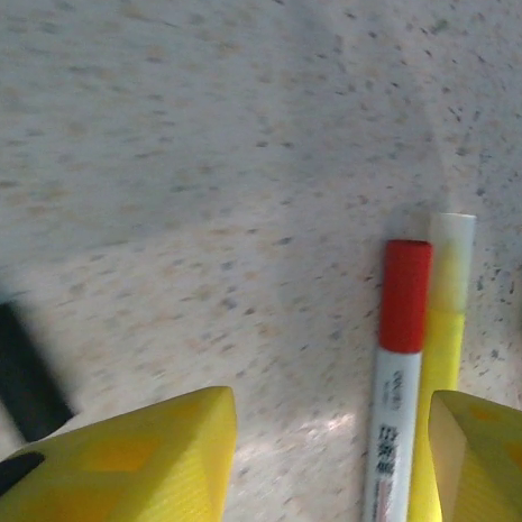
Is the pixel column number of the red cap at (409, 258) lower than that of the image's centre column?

no

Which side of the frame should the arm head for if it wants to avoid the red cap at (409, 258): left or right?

left

